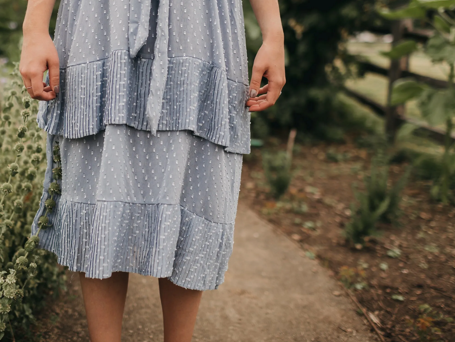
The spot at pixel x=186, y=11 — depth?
129.0 centimeters, roughly.
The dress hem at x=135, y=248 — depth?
128.2 centimeters, roughly.
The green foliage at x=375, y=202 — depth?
221.6 centimeters, roughly.
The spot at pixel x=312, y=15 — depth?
319.4 centimeters, roughly.
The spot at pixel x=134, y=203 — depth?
127.8 centimeters, roughly.
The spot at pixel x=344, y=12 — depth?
307.7 centimeters, roughly.
